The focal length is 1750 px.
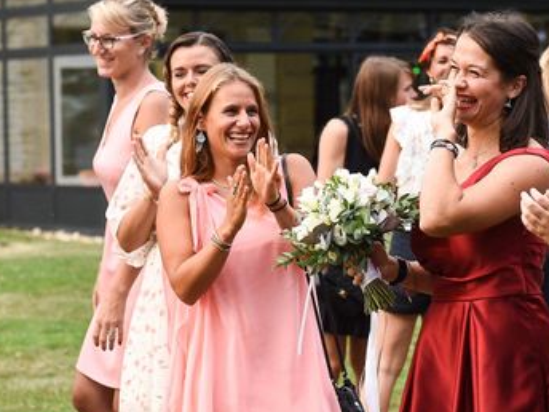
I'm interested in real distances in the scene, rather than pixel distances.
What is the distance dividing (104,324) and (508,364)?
5.55ft

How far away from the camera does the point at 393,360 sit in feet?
27.6

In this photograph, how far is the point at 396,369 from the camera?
8.43 m

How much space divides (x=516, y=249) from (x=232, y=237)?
0.80 metres

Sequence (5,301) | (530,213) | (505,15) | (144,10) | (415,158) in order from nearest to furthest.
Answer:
(530,213), (505,15), (144,10), (415,158), (5,301)

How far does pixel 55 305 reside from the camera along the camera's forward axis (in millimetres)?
15095

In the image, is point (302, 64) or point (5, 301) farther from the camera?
point (302, 64)

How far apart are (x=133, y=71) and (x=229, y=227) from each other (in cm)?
161

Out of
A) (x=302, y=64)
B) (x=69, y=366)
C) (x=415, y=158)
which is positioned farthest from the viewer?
(x=302, y=64)

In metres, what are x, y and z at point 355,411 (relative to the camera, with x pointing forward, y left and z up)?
(5.18, -0.24, -0.61)

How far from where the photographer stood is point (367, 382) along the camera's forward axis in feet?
19.5

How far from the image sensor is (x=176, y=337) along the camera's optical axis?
525 centimetres

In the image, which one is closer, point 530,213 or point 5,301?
point 530,213

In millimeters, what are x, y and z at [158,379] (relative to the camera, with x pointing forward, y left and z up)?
(5672, 376, -563)

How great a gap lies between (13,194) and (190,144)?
19.0 meters

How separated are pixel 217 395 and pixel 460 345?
728 mm

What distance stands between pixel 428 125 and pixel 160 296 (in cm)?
253

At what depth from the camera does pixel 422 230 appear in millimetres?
4935

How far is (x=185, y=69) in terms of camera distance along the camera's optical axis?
605cm

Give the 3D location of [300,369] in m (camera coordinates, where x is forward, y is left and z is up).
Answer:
(5.07, -0.08, -0.48)

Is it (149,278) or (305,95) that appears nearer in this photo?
(149,278)

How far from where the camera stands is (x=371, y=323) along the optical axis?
25.1 ft

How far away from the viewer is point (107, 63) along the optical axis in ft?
20.6
